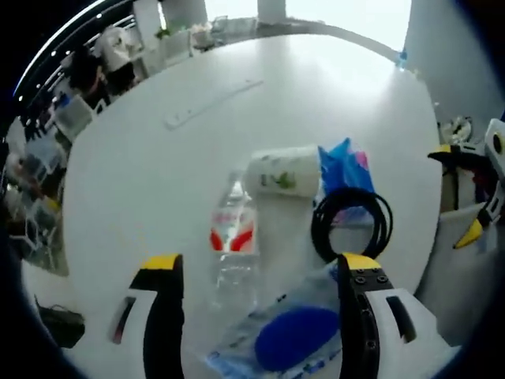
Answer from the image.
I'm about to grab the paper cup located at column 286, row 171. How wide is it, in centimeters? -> 5.4 cm
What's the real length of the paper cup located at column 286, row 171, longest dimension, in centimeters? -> 8.7 cm or so.
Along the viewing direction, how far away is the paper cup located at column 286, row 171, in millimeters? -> Somewhere near 186 mm.
